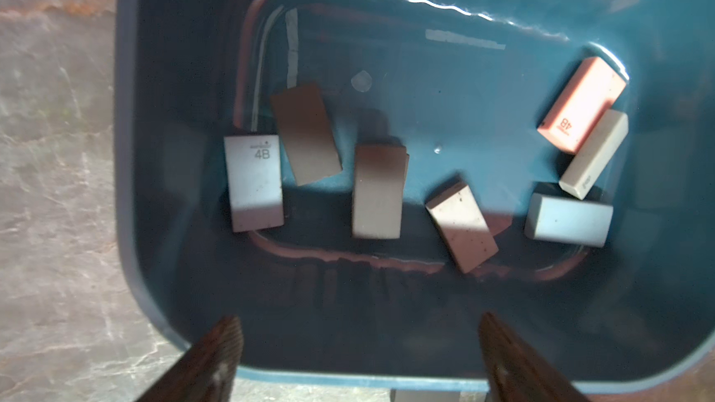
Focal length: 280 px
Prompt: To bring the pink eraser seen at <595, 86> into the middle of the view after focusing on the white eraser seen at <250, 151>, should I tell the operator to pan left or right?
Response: right

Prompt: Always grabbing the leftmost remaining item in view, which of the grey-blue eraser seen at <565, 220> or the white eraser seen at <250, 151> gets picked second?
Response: the grey-blue eraser

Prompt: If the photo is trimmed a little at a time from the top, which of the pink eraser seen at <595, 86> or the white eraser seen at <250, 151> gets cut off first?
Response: the pink eraser

